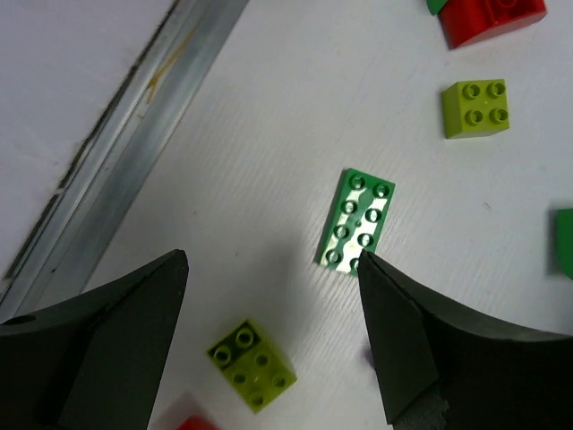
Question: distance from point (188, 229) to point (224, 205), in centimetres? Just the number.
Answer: 2.7

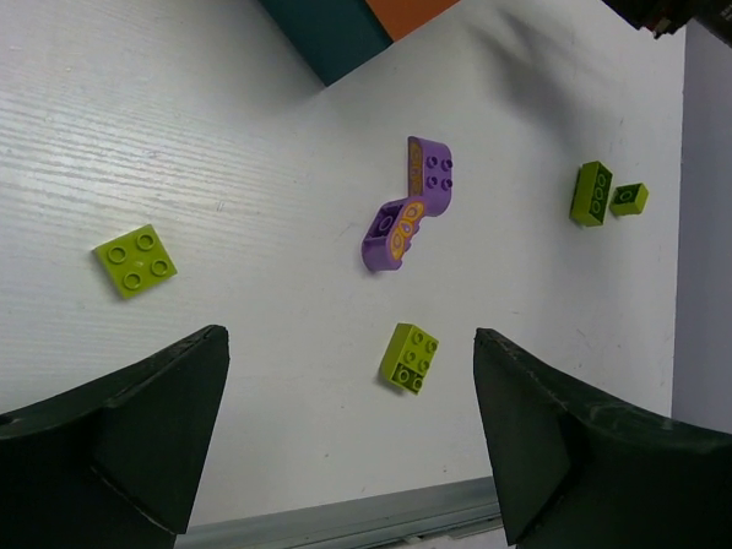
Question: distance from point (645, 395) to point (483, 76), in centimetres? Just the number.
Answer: 45.7

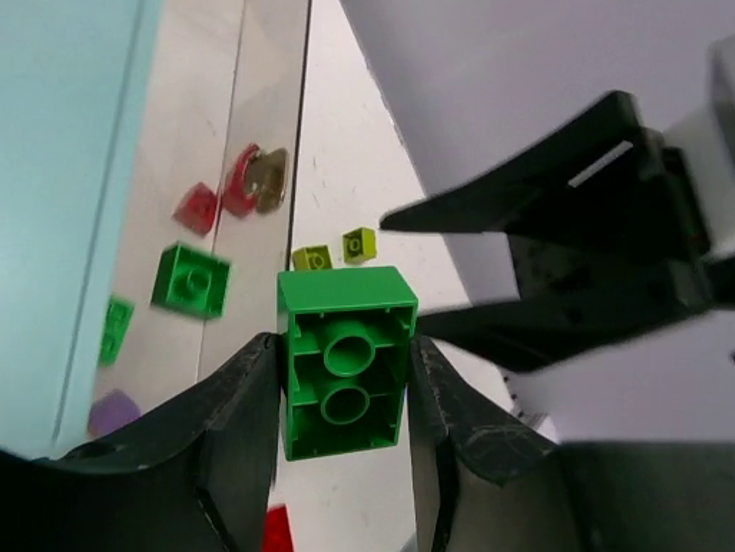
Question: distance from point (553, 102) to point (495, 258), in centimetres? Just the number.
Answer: 22.1

